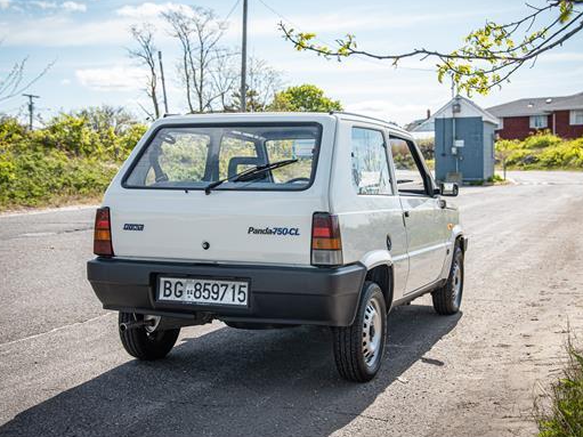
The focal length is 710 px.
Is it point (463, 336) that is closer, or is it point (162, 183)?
point (162, 183)

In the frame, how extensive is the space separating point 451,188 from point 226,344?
2.61 m

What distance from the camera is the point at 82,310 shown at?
7.29 m

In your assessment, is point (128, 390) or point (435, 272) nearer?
point (128, 390)

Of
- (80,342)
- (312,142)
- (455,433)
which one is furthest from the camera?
(80,342)

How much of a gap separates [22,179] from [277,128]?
1666 cm

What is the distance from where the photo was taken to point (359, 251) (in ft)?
15.8

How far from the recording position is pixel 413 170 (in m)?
6.70

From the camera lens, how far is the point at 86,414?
14.3 feet

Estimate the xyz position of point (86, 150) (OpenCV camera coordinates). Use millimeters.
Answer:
(-7230, -2414, 25100)

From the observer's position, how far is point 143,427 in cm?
415

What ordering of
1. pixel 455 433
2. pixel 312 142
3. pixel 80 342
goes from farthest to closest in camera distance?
pixel 80 342 > pixel 312 142 > pixel 455 433

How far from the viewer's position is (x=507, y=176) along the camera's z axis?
180 feet

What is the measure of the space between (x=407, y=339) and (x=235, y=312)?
2.21 metres

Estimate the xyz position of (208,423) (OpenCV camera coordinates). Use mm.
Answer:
(-486, 1198, 4203)

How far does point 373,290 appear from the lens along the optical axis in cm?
502

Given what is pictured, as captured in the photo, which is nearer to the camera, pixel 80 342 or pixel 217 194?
pixel 217 194

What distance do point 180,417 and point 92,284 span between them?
1244 mm

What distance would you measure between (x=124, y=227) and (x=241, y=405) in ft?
4.82

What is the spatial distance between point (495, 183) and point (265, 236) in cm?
4377

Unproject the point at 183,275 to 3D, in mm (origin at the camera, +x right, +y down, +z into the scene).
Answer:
(-724, 380, 4782)

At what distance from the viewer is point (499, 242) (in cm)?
1359

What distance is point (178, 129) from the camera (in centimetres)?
534
